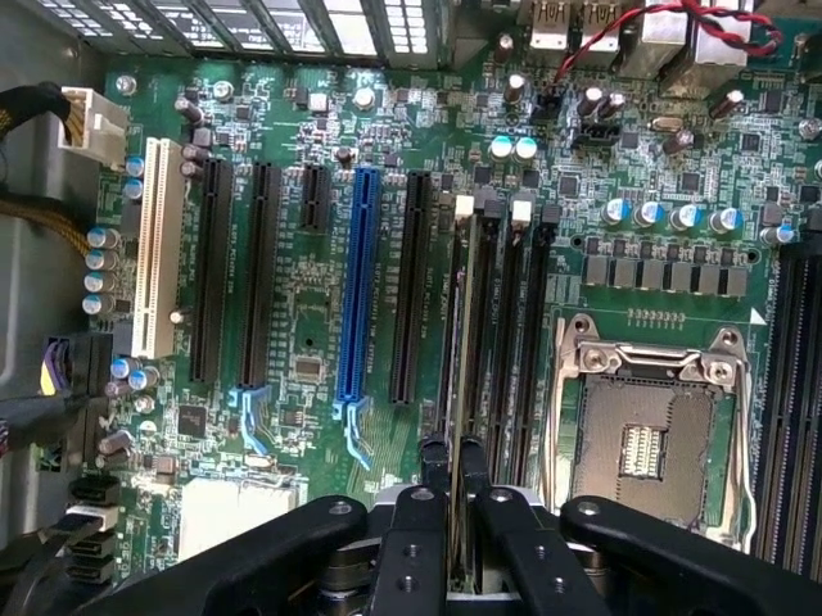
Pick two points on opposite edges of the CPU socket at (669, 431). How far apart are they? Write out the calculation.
Real size ≈ 7.5 cm
Edge pixels: (548, 422), (748, 438)
Apparent size = √((748 - 548)² + (438 - 422)²) = 201 px
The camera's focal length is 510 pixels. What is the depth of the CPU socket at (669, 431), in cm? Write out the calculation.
Depth = focal length · real size / apparent size = 510 · 7.5 / 201 = 19.0 cm
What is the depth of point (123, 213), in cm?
20.6
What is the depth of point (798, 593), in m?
0.075
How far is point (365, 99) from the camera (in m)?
0.201
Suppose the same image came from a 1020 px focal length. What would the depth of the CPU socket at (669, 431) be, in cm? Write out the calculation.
Depth = focal length · real size / apparent size = 1020 · 7.5 / 201 = 38.1 cm
